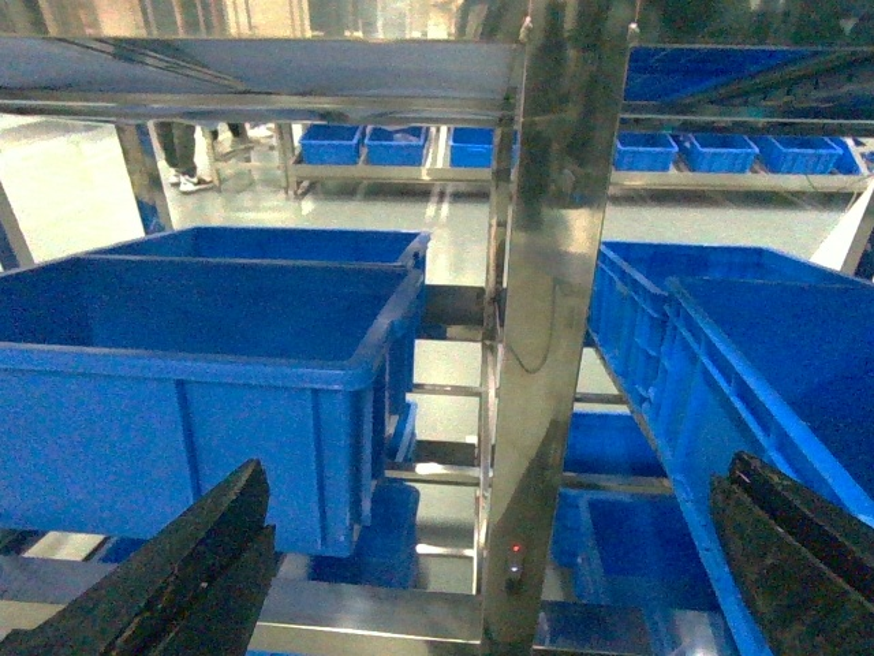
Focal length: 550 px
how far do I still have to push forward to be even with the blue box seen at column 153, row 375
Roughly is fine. 24 centimeters ahead.
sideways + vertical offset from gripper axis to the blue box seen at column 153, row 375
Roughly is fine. It's 21 centimeters left and 15 centimeters down in the gripper's frame.
